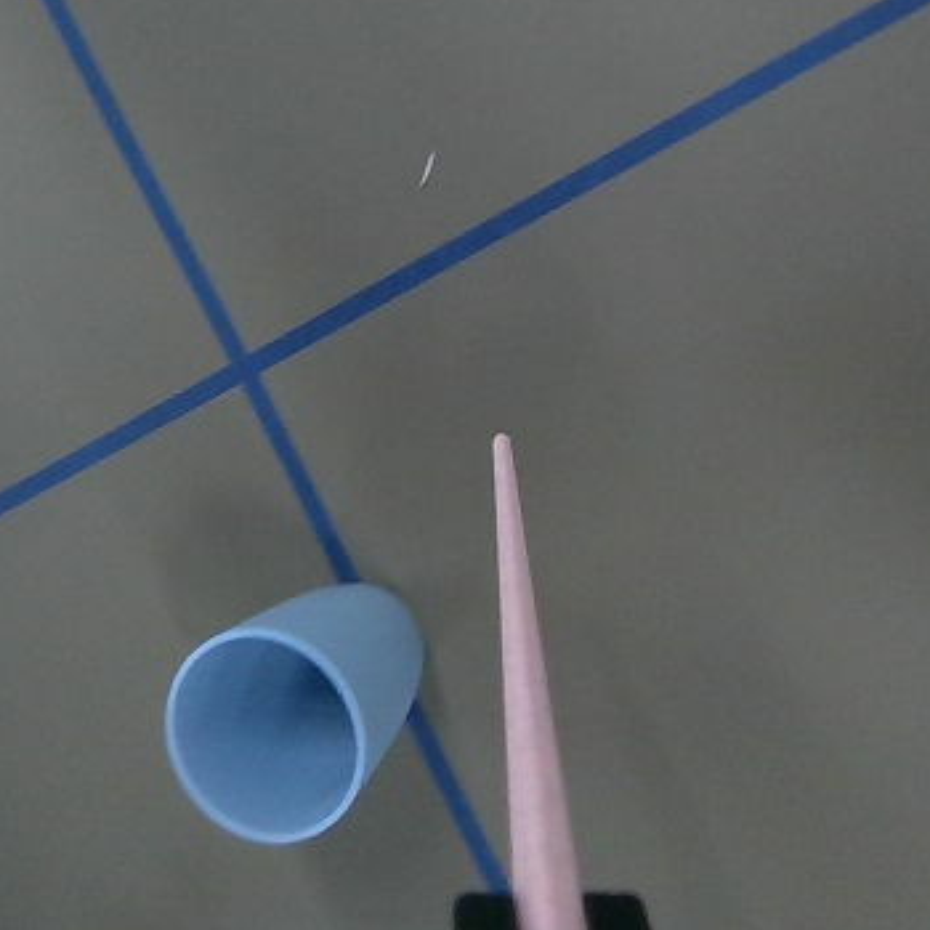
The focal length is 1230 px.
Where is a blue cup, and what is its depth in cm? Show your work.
Pixel: (288, 705)
Opposite edges: (181, 778), (421, 658)
Span in pixels = sqrt((421 - 181)^2 + (778 - 658)^2) = 268 px
Physical span: about 10.6 cm
Depth = focal length * physical span / span in pixels = 1230 * 10.6 / 268 = 48.6 cm
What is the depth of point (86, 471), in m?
0.583
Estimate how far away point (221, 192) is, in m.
0.552
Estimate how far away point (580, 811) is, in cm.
51.6
